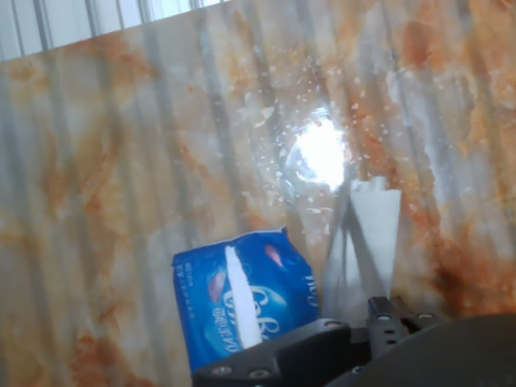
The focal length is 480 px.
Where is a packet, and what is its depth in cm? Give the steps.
Location: (228, 321)
Endpoints: (179, 314), (311, 276)
Size in the image = √((311 - 179)² + (314 - 276)²) = 137 px
Real size ≈ 10.5 cm
Depth = focal length · real size / size in the image = 480 · 10.5 / 137 = 36.8 cm
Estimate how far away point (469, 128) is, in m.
0.422
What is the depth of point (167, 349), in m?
0.416
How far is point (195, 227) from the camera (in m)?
0.421
